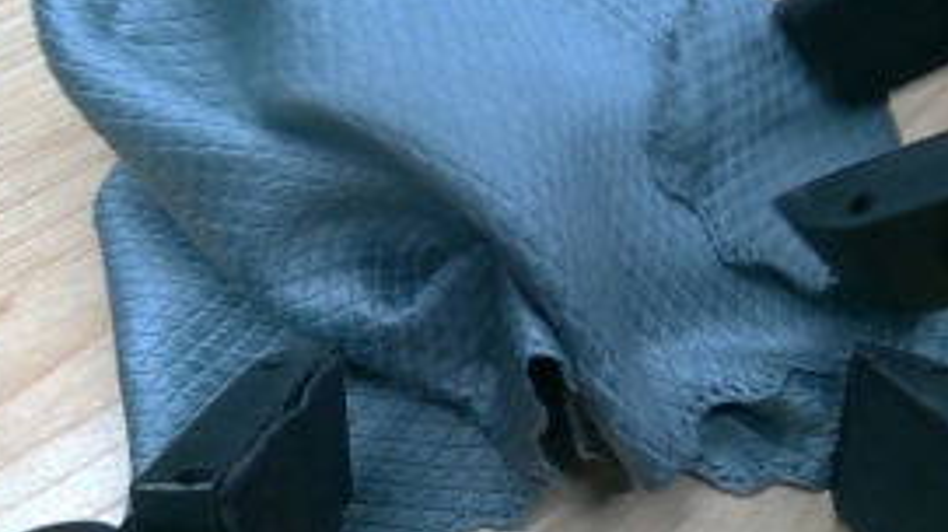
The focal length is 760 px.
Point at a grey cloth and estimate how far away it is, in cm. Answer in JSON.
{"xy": [463, 134], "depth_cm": 8.4}
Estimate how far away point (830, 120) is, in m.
0.118
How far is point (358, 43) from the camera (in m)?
0.089
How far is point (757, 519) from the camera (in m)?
0.103
